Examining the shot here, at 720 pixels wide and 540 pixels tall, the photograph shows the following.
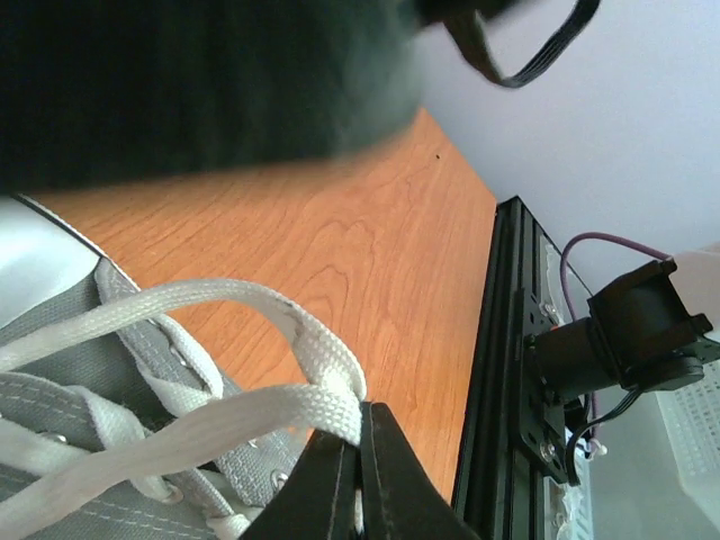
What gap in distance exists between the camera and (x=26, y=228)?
12.9cm

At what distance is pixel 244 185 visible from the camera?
0.264 metres

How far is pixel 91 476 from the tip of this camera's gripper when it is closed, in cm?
7.0

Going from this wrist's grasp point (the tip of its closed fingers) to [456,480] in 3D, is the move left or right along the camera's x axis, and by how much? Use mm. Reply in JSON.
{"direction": "right", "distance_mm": 64}

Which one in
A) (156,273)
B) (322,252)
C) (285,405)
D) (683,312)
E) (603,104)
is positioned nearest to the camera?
(285,405)

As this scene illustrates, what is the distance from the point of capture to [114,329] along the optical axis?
0.397ft

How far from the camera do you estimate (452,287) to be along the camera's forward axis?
387mm

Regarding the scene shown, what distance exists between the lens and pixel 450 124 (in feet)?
2.067

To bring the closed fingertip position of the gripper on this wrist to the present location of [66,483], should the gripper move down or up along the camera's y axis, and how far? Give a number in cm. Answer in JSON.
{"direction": "down", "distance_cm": 1.8}

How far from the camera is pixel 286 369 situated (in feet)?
0.734

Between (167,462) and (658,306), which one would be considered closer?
(167,462)

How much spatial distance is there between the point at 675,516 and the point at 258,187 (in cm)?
60.0

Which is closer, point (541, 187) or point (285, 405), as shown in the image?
point (285, 405)

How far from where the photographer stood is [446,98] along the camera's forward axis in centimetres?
61.3

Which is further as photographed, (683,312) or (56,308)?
(683,312)

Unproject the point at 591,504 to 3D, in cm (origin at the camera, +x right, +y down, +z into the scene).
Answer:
(20.7, 20.4, 38.3)

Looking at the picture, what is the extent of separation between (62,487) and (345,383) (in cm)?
7.9

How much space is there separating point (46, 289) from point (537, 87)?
60.6 centimetres

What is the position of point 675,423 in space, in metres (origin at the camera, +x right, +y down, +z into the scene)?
(0.459, 0.217, 0.625)

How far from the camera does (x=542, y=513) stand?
0.320m

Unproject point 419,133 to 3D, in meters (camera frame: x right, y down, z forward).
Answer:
(0.072, -0.158, 0.500)

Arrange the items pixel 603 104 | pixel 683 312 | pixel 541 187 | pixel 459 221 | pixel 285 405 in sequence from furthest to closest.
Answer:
pixel 541 187 → pixel 603 104 → pixel 459 221 → pixel 683 312 → pixel 285 405

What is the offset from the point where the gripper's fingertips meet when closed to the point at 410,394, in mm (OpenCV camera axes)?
(34, 44, 187)

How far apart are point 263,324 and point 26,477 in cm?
12.5

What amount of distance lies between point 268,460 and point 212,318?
0.095m

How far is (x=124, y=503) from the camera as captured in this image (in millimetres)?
117
